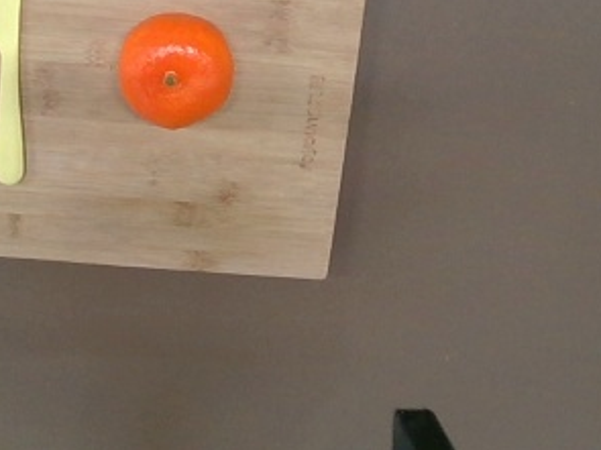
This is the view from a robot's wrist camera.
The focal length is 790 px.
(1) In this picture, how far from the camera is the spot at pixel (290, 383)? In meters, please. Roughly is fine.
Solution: 0.65
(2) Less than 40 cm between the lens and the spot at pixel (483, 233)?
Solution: No
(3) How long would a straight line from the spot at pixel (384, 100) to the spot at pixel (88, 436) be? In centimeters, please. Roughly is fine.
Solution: 35
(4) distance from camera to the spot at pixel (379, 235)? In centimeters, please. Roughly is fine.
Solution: 61
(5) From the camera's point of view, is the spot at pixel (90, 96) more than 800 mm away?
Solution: No
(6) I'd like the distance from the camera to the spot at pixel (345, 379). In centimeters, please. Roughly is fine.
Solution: 65
